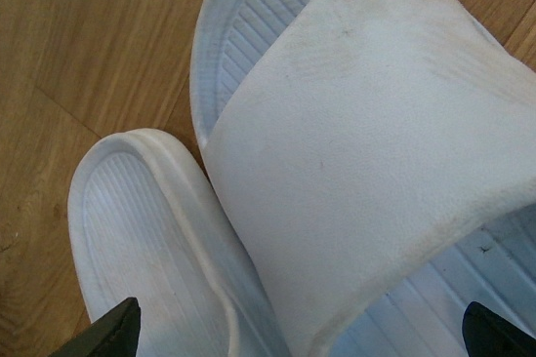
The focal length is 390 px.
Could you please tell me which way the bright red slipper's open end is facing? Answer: The slippers are pale bluish-white, not red.
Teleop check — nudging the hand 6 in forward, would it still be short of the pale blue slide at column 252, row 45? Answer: no
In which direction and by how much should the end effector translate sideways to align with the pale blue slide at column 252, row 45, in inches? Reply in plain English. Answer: Estimate: 0.6 in left.
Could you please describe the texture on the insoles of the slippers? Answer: The insoles have rows of raised parallel ridges.
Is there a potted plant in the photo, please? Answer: No, there isn't.
